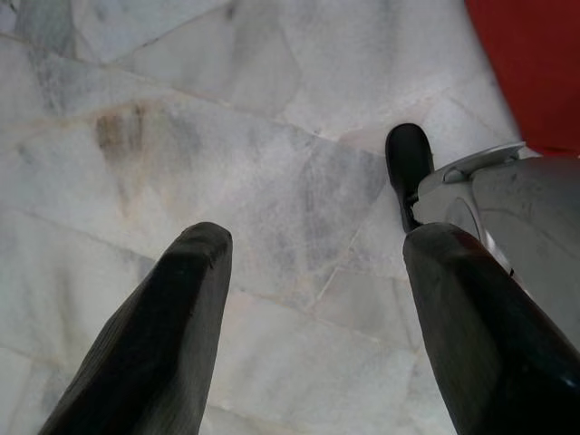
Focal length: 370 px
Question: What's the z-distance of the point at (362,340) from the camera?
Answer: 65.0 cm.

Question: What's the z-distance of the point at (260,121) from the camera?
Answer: 60.9 cm.

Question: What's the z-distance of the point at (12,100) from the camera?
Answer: 66.2 cm.

